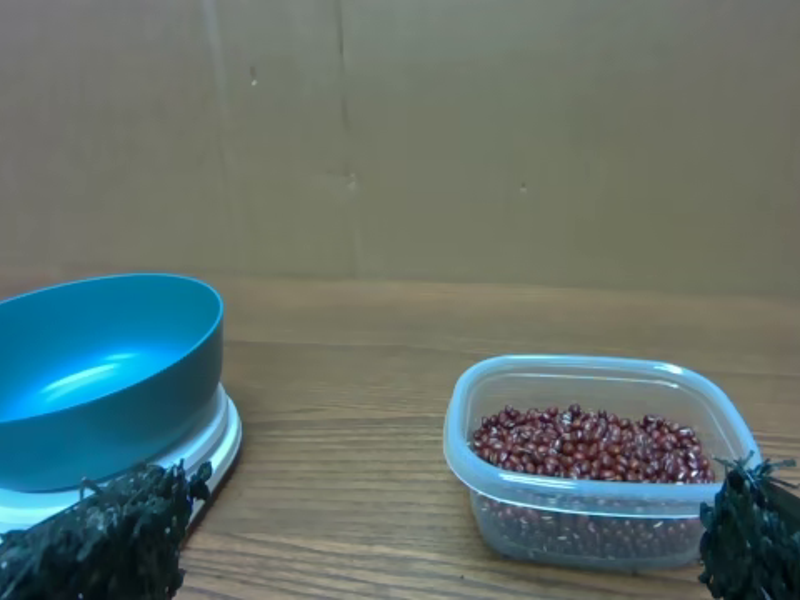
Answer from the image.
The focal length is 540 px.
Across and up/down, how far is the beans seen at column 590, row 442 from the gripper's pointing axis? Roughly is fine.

It's 78 mm to the right and 136 mm down.

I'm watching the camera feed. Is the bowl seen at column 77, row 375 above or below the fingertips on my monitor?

The bowl seen at column 77, row 375 appears above the fingertips in the camera image.

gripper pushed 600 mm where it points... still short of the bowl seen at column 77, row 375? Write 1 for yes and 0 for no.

0

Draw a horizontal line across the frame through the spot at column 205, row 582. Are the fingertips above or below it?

The fingertips appear above the spot at column 205, row 582 in the frame.

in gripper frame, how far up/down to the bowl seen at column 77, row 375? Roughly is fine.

The gripper's vertical error to the bowl seen at column 77, row 375, expressed in its own frame, is 135 mm down.

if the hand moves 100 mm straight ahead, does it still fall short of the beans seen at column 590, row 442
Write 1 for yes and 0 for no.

1

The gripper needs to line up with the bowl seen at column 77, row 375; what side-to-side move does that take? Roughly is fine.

Maybe 266 mm to the left.

